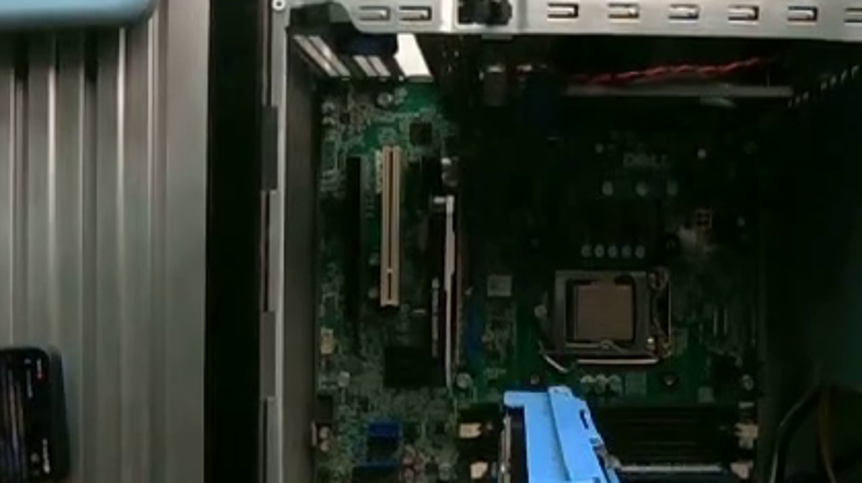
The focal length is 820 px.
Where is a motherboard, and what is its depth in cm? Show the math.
Location: (535, 241)
Edge pixels: (320, 300), (763, 304)
Size in the image = √((763 − 320)² + (304 − 300)²) = 443 px
True size ≈ 24.5 cm
Distance from the camera = focal length × true size / size in the image = 820 × 24.5 / 443 = 45.3 cm
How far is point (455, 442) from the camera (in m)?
0.448
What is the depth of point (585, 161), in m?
0.450
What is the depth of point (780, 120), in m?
0.447
